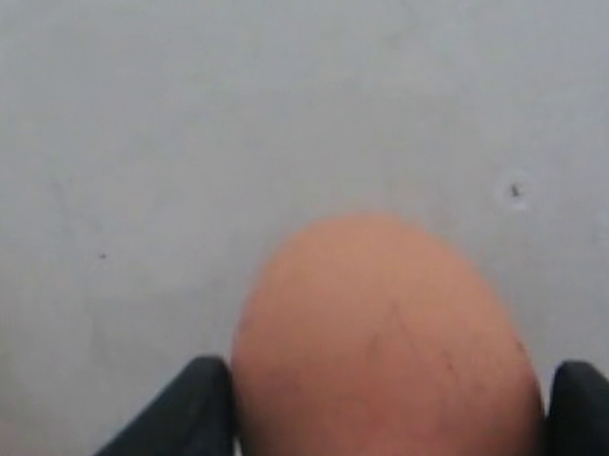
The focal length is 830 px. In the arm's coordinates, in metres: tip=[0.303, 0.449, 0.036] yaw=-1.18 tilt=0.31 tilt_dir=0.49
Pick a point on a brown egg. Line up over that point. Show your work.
Brown egg: at (385, 419)
Going straight down, the gripper lands at: (392, 419)
Gap right in the image ≈ 0.000 m
Gap up in the image ≈ 0.005 m
Image right, in the arm's axes = (cos(yaw), sin(yaw)) = (cos(-1.18), sin(-1.18)) = (0.381, -0.925)
Image up, in the arm's axes = (-sin(yaw), cos(yaw)) = (0.925, 0.381)
Move = gap right · image right + gap up · image up = 0.000 · (0.381, -0.925) + 0.005 · (0.925, 0.381) = (0.005, 0.002) m
Goal = tip + move = (0.303, 0.449) + (0.005, 0.002) = (0.308, 0.451) m
Length of the move = √(0.005² + 0.002²) = 0.005 m
Already lined up (within 0.02 m)? 0.005 < 0.02, so yes
